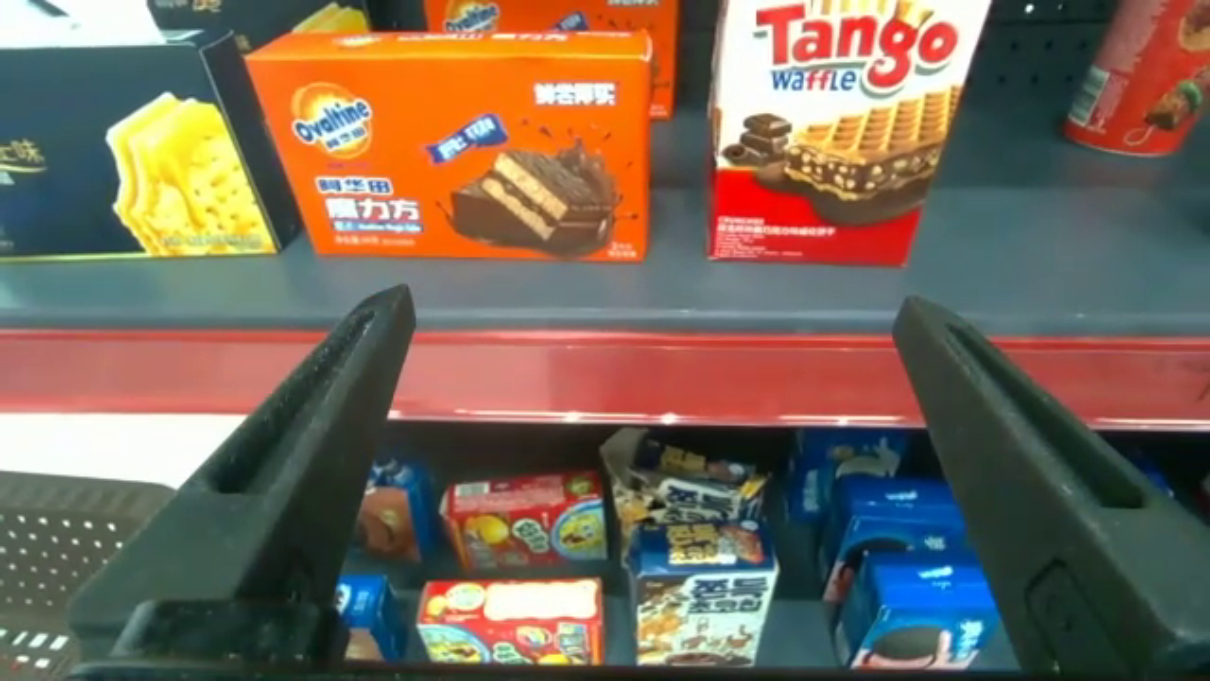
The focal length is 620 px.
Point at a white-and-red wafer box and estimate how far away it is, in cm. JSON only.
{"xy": [830, 123], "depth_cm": 26.6}
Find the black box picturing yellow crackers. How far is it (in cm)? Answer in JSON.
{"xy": [123, 154], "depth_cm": 30.4}
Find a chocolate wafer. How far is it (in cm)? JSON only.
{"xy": [464, 140], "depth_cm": 28.1}
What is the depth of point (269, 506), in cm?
7.5
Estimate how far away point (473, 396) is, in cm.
28.5
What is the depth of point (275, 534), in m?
0.07
